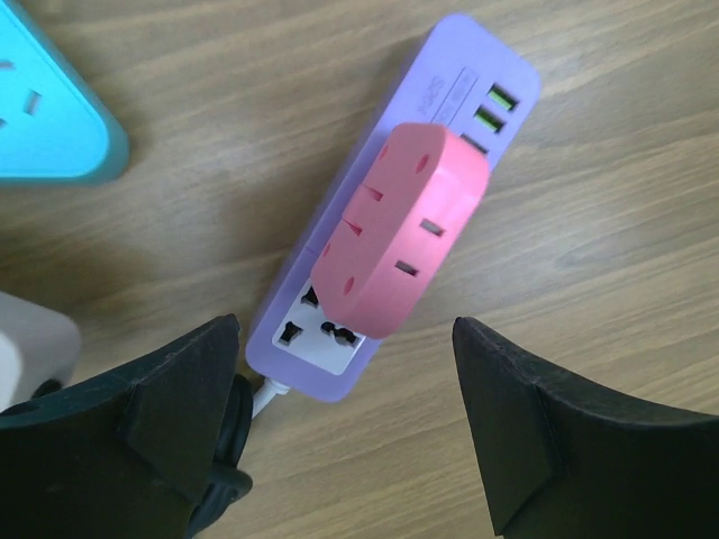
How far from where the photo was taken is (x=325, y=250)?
16.0 centimetres

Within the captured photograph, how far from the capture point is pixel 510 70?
16.3cm

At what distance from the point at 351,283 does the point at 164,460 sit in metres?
0.066

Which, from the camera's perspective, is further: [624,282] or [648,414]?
[624,282]

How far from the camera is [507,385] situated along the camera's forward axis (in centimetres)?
9.6

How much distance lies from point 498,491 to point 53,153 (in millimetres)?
171

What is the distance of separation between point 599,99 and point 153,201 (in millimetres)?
207

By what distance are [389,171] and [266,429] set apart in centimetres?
15.1

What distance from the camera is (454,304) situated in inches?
8.67

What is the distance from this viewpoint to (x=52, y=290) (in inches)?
7.50

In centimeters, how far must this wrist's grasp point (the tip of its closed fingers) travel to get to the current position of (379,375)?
8.4

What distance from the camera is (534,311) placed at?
0.748ft

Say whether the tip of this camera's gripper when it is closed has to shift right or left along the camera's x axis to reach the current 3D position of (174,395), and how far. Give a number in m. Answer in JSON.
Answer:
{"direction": "left", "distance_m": 0.037}

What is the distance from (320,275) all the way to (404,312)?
40 millimetres

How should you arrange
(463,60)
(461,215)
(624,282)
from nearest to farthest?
(461,215) → (463,60) → (624,282)

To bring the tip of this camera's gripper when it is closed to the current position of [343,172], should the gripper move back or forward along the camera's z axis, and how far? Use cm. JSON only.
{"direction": "forward", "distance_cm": 3.0}

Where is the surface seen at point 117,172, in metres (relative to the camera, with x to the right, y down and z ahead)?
(-0.098, -0.041, 0.174)

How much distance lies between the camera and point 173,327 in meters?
0.203

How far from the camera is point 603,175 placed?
0.214 meters

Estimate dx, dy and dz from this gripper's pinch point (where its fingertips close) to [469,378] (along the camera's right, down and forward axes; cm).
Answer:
(3.7, 1.4, -2.1)

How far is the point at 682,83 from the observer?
0.680 feet

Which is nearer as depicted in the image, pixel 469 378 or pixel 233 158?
pixel 469 378

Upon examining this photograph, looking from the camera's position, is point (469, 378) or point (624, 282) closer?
point (469, 378)

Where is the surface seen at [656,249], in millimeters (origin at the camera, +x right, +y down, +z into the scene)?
(155, -14, 229)

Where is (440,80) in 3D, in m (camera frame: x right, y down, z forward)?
(0.029, -0.072, 0.161)

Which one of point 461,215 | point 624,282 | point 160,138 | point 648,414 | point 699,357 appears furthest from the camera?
point 699,357
